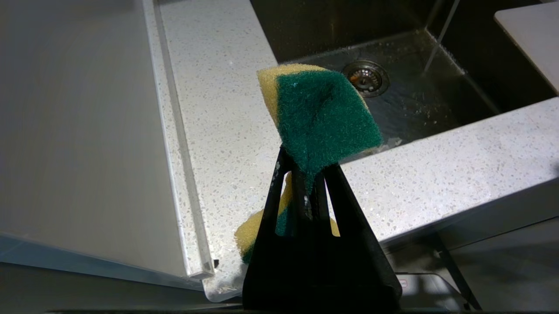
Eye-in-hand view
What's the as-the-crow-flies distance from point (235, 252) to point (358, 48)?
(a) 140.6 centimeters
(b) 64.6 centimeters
(b)
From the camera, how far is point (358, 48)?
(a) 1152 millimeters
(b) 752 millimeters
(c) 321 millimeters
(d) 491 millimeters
(b)
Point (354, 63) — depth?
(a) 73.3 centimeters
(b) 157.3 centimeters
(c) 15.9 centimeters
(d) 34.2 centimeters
(a)
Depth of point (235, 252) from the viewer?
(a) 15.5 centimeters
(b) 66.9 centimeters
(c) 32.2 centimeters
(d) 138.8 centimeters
(c)
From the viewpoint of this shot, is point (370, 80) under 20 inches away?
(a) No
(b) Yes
(a)
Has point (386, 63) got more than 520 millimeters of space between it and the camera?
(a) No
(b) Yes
(b)
